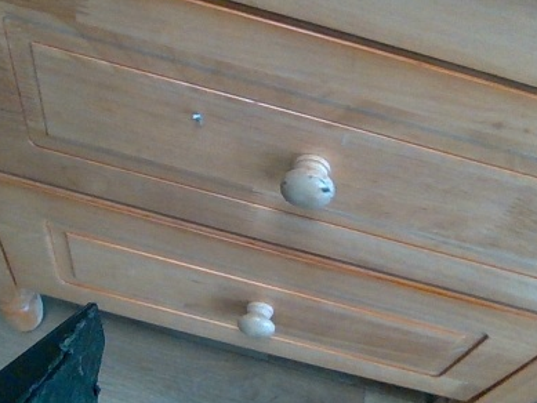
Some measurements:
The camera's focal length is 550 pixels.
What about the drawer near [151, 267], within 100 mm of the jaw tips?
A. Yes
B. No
B
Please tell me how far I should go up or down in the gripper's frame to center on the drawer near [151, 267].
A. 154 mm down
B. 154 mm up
A
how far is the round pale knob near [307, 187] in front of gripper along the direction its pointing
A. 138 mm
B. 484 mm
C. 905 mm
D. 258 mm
A
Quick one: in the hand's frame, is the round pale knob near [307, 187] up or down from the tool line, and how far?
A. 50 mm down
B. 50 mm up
A
